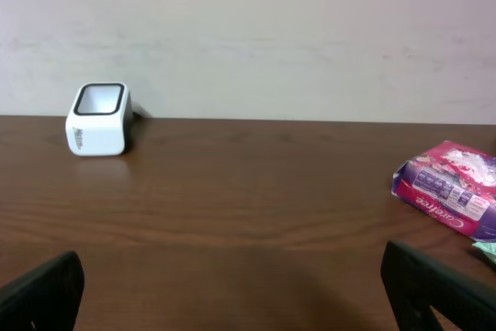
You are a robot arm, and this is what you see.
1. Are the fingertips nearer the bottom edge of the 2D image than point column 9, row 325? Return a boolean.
false
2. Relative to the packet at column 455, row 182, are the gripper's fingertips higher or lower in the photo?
lower
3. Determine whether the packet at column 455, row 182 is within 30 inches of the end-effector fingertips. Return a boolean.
true
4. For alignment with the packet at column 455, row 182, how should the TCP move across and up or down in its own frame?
right by 10.2 inches; down by 3.4 inches
